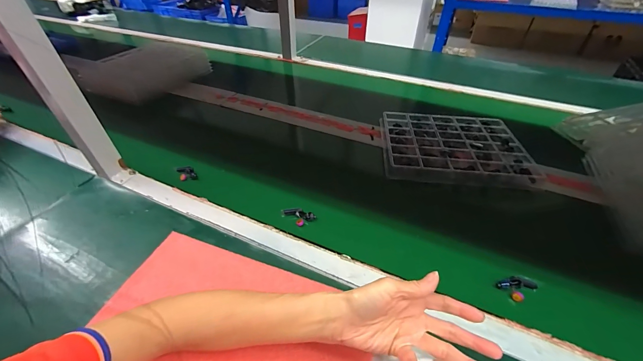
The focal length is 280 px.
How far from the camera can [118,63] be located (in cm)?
87.9

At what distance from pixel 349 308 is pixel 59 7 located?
236.4 centimetres

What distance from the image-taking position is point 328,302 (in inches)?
10.70

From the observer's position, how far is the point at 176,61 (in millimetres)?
889

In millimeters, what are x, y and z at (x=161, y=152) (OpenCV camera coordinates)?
(-354, -63, 613)

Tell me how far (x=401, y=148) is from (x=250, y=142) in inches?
34.90

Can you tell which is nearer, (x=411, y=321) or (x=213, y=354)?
(x=411, y=321)

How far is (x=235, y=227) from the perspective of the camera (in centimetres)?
46.5

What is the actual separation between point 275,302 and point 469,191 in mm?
447

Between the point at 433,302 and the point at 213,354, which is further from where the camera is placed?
the point at 213,354

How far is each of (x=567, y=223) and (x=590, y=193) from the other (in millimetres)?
114

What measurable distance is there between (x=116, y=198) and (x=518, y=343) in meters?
0.661

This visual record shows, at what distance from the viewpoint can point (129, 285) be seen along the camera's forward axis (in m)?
0.381

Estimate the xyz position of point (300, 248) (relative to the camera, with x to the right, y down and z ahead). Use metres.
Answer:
(-0.034, 0.106, 0.434)

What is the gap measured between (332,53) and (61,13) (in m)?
1.683

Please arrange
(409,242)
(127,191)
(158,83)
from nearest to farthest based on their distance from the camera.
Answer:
(409,242)
(127,191)
(158,83)

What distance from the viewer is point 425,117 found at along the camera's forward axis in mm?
684

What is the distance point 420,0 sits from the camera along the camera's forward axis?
2288 millimetres

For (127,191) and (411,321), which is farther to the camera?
(127,191)

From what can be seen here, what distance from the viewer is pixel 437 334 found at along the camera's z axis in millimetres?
266

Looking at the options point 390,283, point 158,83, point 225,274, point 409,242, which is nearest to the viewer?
point 390,283

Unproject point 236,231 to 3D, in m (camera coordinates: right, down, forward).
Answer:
(-0.142, 0.085, 0.460)

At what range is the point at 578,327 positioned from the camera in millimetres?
349
